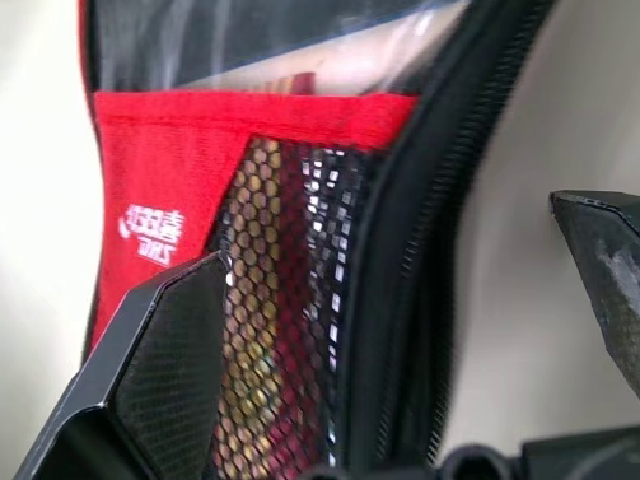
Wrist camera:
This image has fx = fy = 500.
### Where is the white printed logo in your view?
The white logo is on the red fabric of the case.

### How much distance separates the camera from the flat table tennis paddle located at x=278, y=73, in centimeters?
12.0 cm

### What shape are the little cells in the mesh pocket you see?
Roughly hexagonal, like honeycomb

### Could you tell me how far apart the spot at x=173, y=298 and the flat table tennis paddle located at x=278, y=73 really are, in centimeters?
6.4 cm

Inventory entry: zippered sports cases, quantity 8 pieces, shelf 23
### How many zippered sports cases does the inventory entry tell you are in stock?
The entry lists 8 pieces.

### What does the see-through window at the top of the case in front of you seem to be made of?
It seems to be made of clear, flexible plastic.

